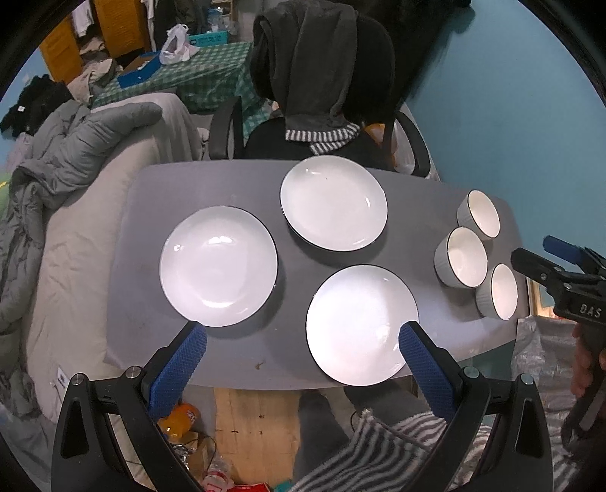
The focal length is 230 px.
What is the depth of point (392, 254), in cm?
38.1
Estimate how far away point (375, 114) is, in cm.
96.0
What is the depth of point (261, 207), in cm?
37.6
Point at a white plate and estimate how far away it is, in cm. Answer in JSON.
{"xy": [219, 257], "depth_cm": 33.4}
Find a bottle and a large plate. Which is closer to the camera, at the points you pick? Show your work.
Bottle: pixel (184, 416), depth ≈ 70.2 cm
Large plate: pixel (333, 202), depth ≈ 37.9 cm
Depths: 37.9 < 70.2
Closer to the camera: large plate
